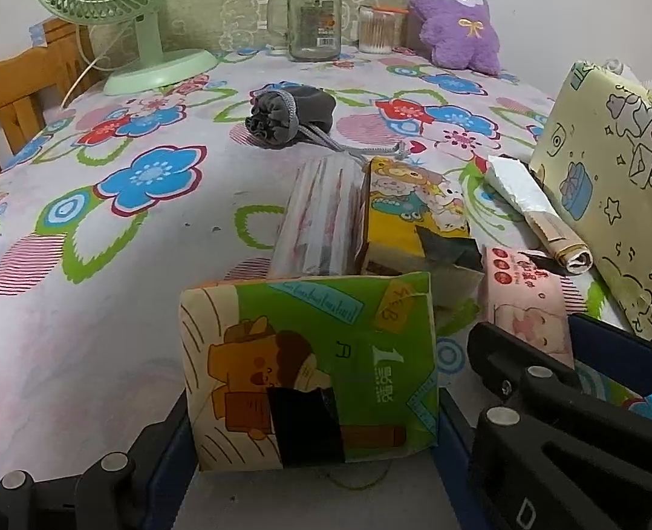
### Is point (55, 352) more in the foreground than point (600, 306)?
Yep

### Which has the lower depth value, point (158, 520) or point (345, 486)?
point (158, 520)

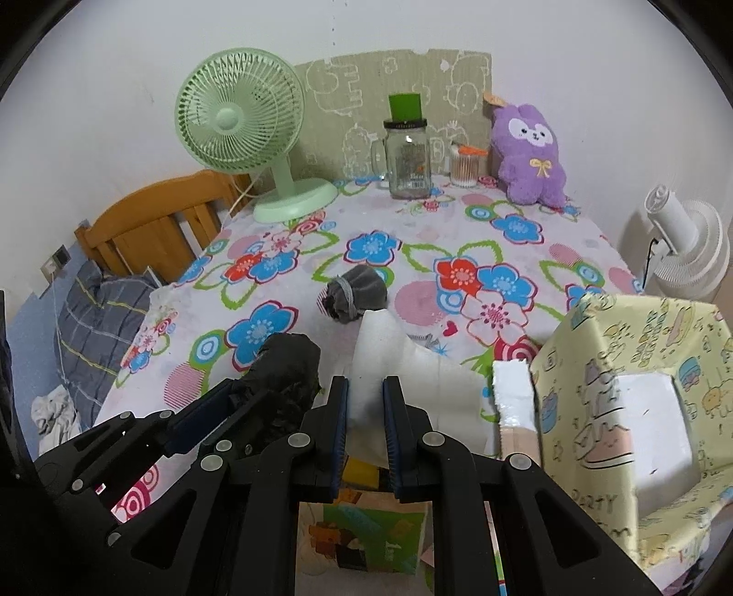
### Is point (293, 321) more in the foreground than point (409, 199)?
Yep

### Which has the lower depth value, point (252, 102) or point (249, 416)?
point (249, 416)

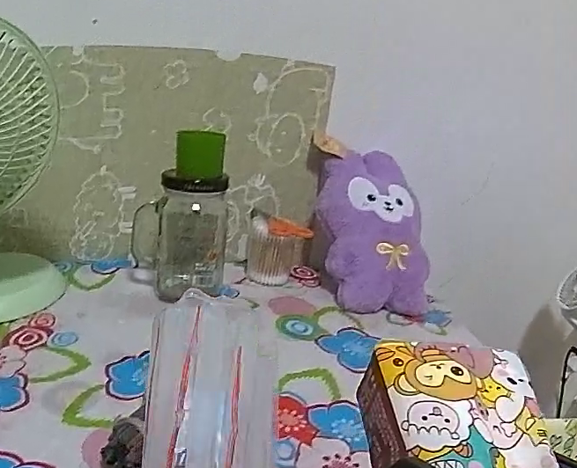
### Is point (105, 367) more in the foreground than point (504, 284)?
Yep

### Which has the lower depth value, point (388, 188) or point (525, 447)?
point (525, 447)

